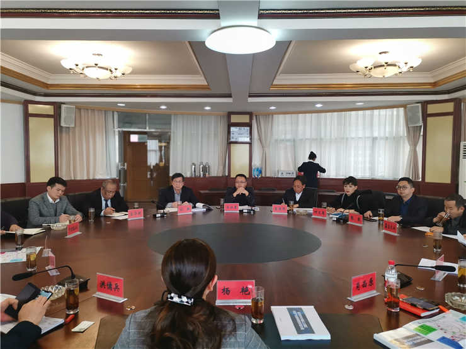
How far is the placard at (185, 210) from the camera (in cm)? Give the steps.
Edges: (177, 209), (192, 209)
Real size: about 19.6 cm
Size in the image = 192 - 177 = 15 px
Focal length: about 360 px
Depth = focal length * real size / size in the image = 360 * 19.6 / 15 = 470.4 cm
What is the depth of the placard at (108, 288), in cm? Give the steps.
Edges: (94, 295), (124, 295)
Real size: about 16.6 cm
Size in the image = 124 - 94 = 30 px
Depth = focal length * real size / size in the image = 360 * 16.6 / 30 = 199.2 cm
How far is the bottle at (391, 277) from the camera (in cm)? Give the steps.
Edges: (392, 260), (385, 301)
Real size: about 21.8 cm
Size in the image = sqrt((392 - 385)^2 + (301 - 260)^2) = 42 px
Depth = focal length * real size / size in the image = 360 * 21.8 / 42 = 186.9 cm
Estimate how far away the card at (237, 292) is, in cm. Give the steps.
Edges: (216, 288), (254, 288)
Real size: about 20.6 cm
Size in the image = 254 - 216 = 38 px
Depth = focal length * real size / size in the image = 360 * 20.6 / 38 = 195.2 cm
